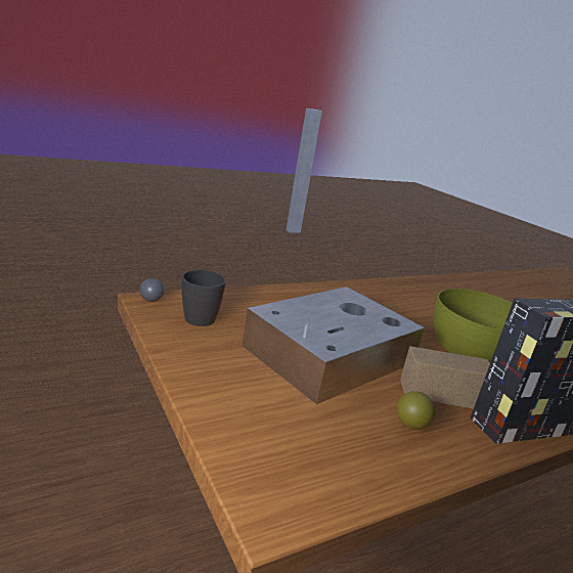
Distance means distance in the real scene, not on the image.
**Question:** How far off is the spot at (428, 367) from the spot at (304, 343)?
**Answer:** 15.7 cm

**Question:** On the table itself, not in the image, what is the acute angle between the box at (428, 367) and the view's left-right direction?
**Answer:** 3 degrees

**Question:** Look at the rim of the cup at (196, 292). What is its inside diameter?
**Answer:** 5.8 cm

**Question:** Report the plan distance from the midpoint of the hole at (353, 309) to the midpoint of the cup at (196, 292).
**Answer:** 21.8 cm

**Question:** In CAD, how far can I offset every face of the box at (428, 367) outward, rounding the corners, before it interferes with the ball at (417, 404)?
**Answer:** 3.4 cm

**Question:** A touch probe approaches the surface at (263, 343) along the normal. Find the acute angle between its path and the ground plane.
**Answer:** 0 degrees

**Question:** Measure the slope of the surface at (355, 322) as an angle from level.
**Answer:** 0 degrees

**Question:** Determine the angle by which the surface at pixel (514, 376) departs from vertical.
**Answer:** 0 degrees

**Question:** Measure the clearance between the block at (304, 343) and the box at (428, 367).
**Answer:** 1.7 cm

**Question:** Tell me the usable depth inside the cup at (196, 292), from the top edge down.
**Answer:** 6.2 cm

